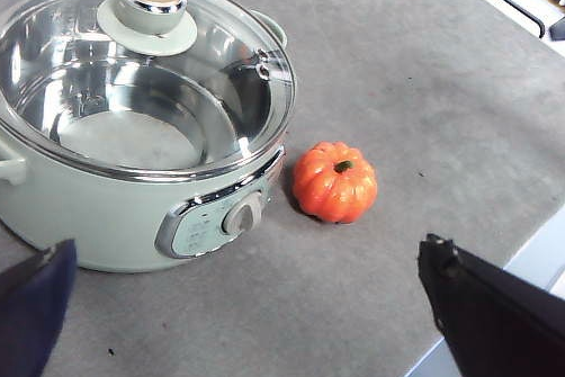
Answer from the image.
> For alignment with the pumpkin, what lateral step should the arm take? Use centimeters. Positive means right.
8.1
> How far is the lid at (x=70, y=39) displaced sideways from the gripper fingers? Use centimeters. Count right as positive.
-15.6
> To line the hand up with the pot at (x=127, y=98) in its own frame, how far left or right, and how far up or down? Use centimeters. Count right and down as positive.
-12.4, 6.0
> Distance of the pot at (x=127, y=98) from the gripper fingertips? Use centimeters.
41.2
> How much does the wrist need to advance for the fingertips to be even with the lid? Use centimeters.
33.6
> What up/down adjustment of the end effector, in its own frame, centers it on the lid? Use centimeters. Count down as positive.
-0.6
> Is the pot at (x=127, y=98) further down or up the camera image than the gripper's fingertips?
up
